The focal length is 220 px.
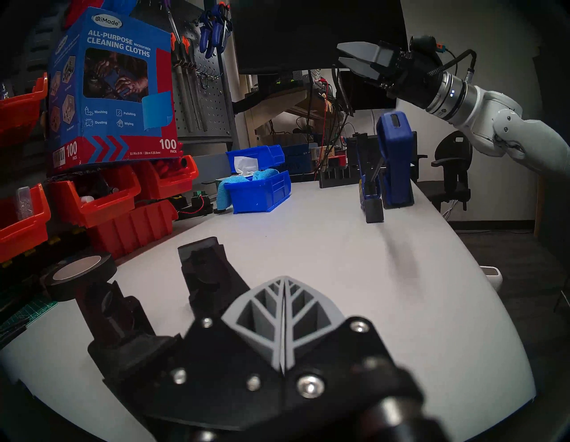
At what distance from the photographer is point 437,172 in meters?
2.10

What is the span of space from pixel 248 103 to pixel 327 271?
0.80 meters

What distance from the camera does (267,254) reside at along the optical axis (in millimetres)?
286

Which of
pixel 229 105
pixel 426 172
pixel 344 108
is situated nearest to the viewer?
pixel 229 105

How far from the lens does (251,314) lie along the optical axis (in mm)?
94

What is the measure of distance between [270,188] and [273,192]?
0.01 m

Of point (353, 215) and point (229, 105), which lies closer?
point (353, 215)

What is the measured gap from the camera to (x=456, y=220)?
2.17 m

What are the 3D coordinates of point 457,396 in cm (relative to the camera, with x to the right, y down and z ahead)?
(9.0, 9.1, 8.5)

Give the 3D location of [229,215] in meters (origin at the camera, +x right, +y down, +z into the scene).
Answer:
(-0.133, -0.015, 0.518)

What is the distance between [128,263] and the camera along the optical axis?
1.050 feet

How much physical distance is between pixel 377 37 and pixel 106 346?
952 mm

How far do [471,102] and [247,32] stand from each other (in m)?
0.62

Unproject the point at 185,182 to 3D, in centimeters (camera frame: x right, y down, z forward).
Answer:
(-20.0, -8.0, 42.3)

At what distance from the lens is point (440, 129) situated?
6.475 ft

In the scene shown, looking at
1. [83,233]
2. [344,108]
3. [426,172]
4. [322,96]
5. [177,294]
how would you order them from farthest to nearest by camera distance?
[426,172], [344,108], [322,96], [83,233], [177,294]

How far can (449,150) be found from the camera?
4.702 ft

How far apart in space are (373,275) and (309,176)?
862 mm

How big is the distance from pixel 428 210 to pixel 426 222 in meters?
0.07

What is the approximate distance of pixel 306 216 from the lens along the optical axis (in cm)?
42.7

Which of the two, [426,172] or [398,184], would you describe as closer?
[398,184]

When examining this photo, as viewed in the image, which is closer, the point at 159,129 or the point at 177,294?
the point at 177,294

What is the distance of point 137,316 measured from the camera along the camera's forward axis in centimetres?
10.8
